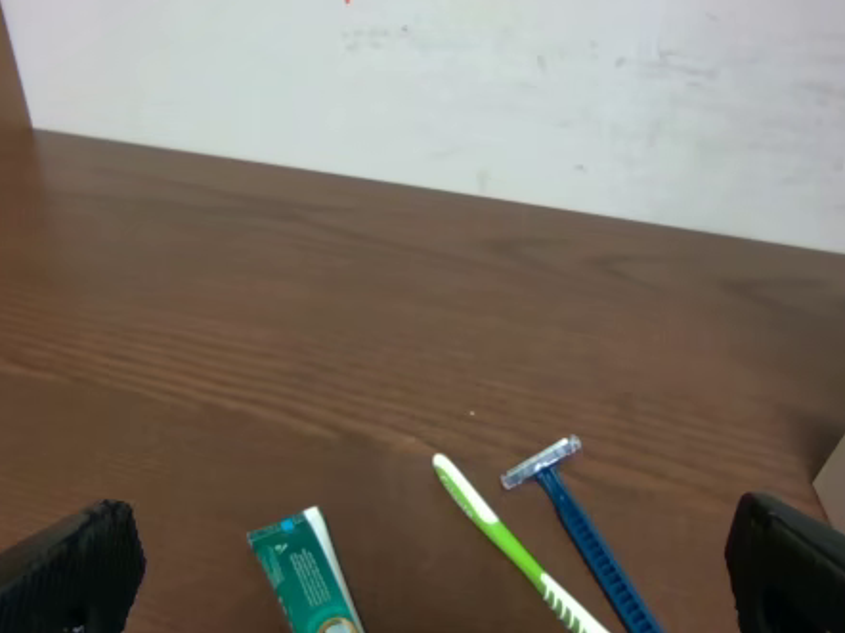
For the fingers to point straight at the green toothbrush, how much horizontal and vertical travel is needed? A rough figure will do. Tell me briefly.
Shift 6cm to the right and 15cm down.
How far must the end effector travel sideways and vertically to aim directly at the green toothpaste tube? A rough figure will do. Reply in plain English.
5cm to the left and 14cm down in the gripper's own frame.
How far does the TCP still need to travel forward to reach the level of the green toothpaste tube? A rough figure will do. Tell me briefly.
About 12cm.
